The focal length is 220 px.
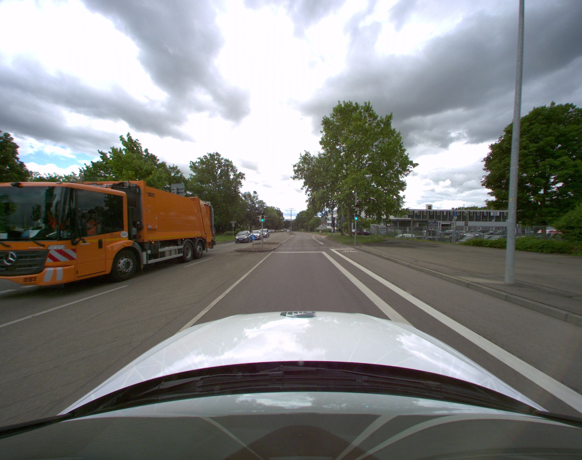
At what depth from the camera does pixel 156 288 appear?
5770mm

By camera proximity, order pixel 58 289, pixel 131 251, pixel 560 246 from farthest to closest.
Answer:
pixel 560 246 → pixel 131 251 → pixel 58 289

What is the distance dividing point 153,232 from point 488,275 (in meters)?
11.3

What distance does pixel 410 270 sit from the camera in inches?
309

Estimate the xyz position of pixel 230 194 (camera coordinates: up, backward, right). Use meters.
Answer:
(7.07, -45.54, -13.56)

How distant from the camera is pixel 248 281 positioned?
6.53 m

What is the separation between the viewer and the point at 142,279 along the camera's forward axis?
7.00 m

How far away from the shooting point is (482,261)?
9.07 metres

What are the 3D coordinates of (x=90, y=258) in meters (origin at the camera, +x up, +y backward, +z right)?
(-0.79, -5.81, -5.47)

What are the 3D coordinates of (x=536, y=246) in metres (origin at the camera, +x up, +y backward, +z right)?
(-1.07, -13.22, 14.68)

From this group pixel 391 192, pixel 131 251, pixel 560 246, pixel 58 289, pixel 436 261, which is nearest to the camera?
pixel 58 289

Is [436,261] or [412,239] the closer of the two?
[436,261]

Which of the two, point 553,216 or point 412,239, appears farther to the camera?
point 412,239

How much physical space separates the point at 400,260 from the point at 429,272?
7.37 ft

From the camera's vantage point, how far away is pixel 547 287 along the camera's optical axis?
492 centimetres

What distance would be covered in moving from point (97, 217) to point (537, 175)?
23609 mm

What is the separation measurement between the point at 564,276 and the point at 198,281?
10553mm

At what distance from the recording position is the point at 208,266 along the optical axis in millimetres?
9336

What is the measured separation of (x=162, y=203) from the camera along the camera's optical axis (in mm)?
8944

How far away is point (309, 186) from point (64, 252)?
2395cm

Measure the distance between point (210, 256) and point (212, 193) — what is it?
92.7 feet

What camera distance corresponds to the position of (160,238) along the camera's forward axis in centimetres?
871

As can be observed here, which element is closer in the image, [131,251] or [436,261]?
[131,251]
